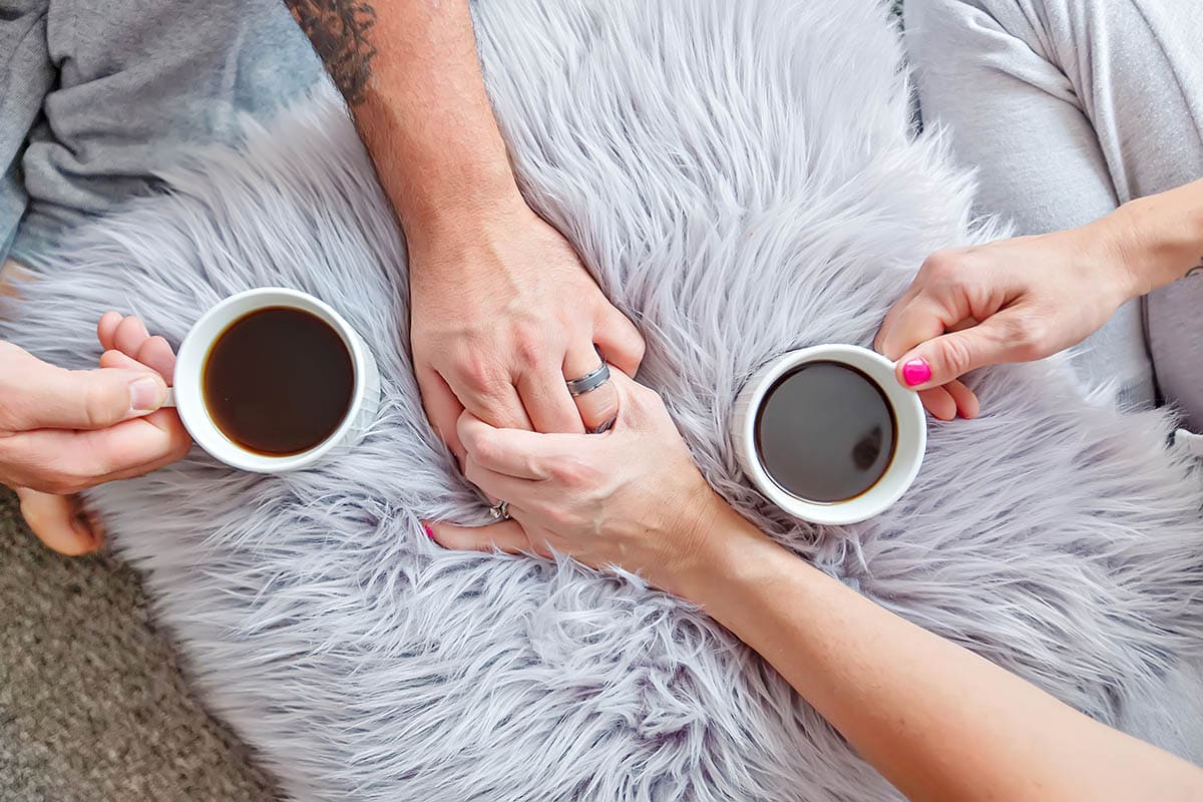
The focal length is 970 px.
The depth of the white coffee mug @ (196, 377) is 17.1 in.
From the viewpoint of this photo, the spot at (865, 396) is 17.6 in away.
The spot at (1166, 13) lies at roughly 19.3 in from the camera.
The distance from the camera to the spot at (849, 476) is 17.6 in.
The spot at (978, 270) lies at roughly 17.3 in from the camera.
